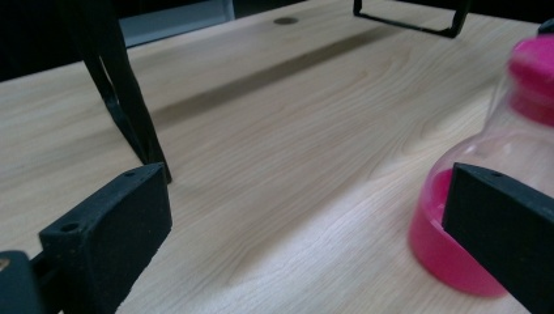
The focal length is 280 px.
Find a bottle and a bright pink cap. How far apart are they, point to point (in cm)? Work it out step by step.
Bottle: pixel (510, 148), depth ≈ 11.3 cm
Bright pink cap: pixel (532, 60), depth ≈ 9.6 cm
Difference in the image plane ≈ 3.0 cm
Depth difference = 11.3 - 9.6 = 1.7 cm
Total distance = sqrt(difference in the image plane^2 + depth difference^2) = sqrt(3.0^2 + 1.7^2) = 3.4 cm
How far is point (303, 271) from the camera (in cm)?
16.9
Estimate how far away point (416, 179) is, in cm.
21.9
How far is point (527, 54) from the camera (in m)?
0.100
